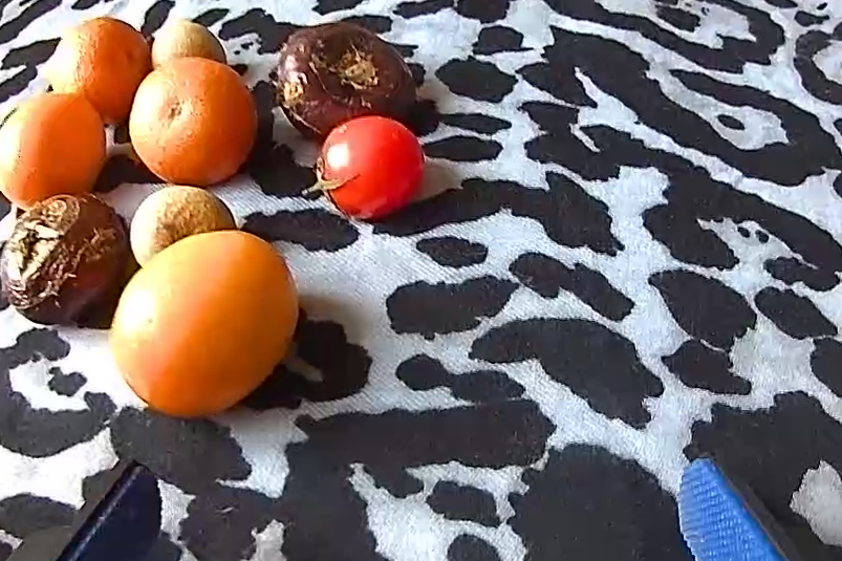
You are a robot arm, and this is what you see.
Input: Once the picture is rotated 180 degrees, which would have the larger top-origin y pixel value, the orange at 204,317 or the cherry tomato at 368,160?
1: the cherry tomato
2: the orange
Output: 1
Input: If the picture were mirrored top-to-bottom, would the orange at 204,317 then sit nearer the bottom edge than the cherry tomato at 368,160?
1: yes
2: no
Output: 2
Input: Which would survive longer if the image were gradually cropped from the right: the cherry tomato at 368,160 or the orange at 204,317?
1: the orange
2: the cherry tomato
Output: 1
Input: Which one, the cherry tomato at 368,160 or the orange at 204,317, is not the rightmost of the two?
1: the cherry tomato
2: the orange
Output: 2
